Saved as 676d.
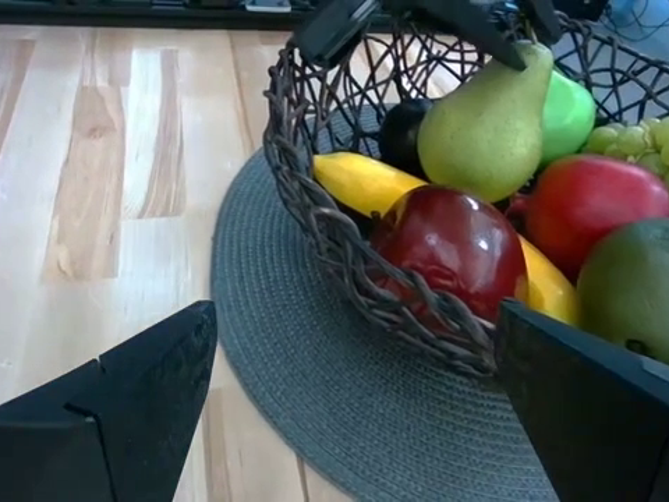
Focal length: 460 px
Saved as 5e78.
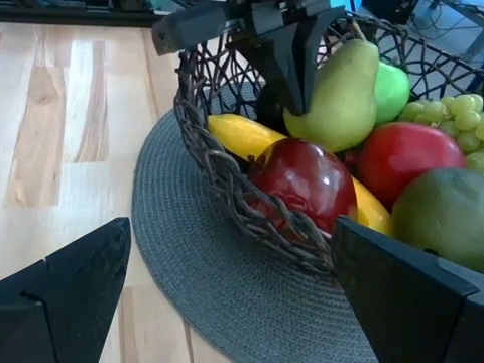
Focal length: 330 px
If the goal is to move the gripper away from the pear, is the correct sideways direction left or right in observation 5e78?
Left

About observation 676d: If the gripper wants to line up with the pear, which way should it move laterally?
Right

